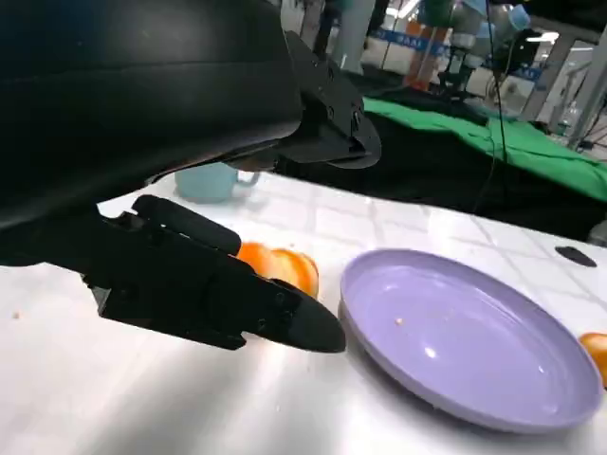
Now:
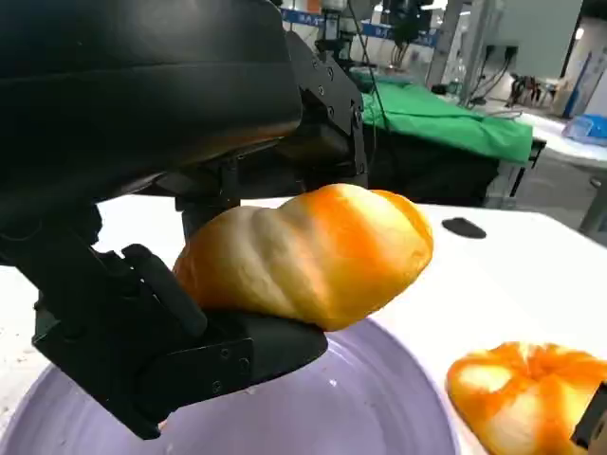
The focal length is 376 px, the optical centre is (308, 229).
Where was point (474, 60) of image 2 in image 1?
[591, 106]
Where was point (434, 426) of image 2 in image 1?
[576, 361]
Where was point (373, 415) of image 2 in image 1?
[526, 351]
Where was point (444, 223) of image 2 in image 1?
[557, 249]
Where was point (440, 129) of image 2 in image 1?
[555, 168]
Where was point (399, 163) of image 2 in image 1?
[510, 193]
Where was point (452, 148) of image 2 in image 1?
[564, 187]
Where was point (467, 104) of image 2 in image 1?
[576, 148]
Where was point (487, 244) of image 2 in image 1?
[598, 272]
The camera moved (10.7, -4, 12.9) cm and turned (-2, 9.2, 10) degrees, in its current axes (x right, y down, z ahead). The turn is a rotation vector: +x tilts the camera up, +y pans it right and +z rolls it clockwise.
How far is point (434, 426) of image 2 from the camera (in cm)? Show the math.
Same point in image 1: (576, 361)
Lens distortion: small
With the camera's turn undone = (576, 361) rotated by (2, -9.2, -10) degrees = (507, 296)
Parallax in y = 296 - 426 = -130 px
Pixels from centre = 296 - 229 = 67 px
Depth = (focal length · move down - pixels from centre · move ahead) / parallax = (376 · (-4) - 67 · 12.9) / (-130) = (-1504 - 864.3) / (-130) = -2368.3 / (-130) = 18.2 cm
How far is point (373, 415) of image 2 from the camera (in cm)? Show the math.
Same point in image 1: (526, 351)
Lens distortion: small
With the camera's turn undone = (526, 351) rotated by (2, -9.2, -10) degrees = (465, 297)
Parallax in y = 297 - 415 = -118 px
Pixels from centre = 297 - 229 = 68 px
Depth = (focal length · move down - pixels from centre · move ahead) / parallax = (376 · (-4) - 68 · 12.9) / (-118) = (-1504 - 877.2) / (-118) = -2381.2 / (-118) = 20.2 cm
